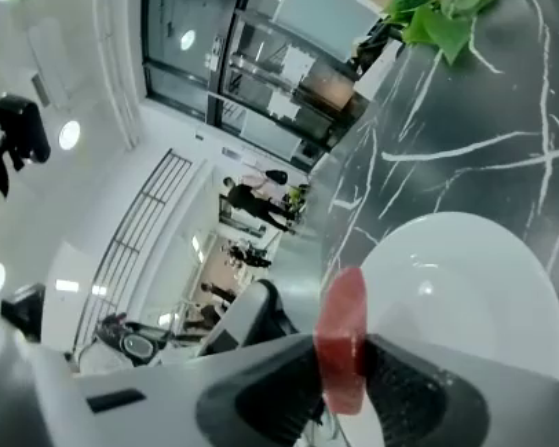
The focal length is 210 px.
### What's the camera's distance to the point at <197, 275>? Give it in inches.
Depth: 252.6 inches.

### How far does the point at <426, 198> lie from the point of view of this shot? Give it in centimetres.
13.3 centimetres or so.

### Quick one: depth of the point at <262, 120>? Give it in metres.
It's 4.120 metres away.

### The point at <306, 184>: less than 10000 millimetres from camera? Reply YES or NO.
YES

